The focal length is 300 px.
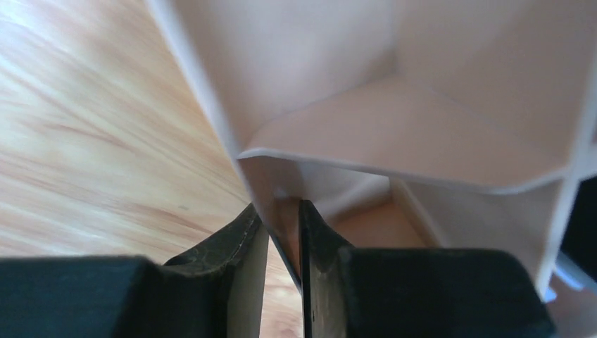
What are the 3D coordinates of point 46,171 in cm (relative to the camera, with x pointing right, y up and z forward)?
(-10.2, -0.2, 12.2)

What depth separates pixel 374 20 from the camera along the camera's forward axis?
0.117 metres

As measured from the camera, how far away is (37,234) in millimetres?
136

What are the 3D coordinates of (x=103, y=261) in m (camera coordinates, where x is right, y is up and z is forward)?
(-0.022, -0.011, 0.034)

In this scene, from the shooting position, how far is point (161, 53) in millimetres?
108

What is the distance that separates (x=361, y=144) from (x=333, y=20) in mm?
49

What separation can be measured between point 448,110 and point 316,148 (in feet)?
0.162

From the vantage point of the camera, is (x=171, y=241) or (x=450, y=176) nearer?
(x=450, y=176)

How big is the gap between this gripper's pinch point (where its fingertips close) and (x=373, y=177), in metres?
0.048

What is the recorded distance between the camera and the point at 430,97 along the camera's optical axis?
11.5 cm

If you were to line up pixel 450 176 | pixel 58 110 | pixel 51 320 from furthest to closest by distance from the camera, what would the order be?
pixel 58 110
pixel 450 176
pixel 51 320

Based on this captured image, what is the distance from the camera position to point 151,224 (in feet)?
0.480

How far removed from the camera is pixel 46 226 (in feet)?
0.444

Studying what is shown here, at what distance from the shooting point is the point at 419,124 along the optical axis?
10.6cm

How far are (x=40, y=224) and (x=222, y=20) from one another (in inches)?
4.76

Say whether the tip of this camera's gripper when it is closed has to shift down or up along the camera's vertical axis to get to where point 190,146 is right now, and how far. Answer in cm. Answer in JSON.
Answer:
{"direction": "up", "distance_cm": 2.7}

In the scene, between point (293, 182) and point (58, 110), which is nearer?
point (58, 110)

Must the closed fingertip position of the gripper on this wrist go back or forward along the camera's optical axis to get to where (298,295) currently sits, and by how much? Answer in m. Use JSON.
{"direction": "forward", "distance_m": 0.051}

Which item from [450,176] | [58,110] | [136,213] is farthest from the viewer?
[136,213]

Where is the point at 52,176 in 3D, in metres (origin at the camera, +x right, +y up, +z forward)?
(-0.101, -0.004, 0.124)

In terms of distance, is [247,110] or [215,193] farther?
[215,193]

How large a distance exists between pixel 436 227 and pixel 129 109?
14.2 centimetres

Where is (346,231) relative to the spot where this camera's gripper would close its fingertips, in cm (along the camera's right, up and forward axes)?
(3.3, -1.6, 1.4)

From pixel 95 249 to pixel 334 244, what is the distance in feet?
0.417

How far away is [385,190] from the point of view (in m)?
0.162

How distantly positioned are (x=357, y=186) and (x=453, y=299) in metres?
0.127

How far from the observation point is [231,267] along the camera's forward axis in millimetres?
69
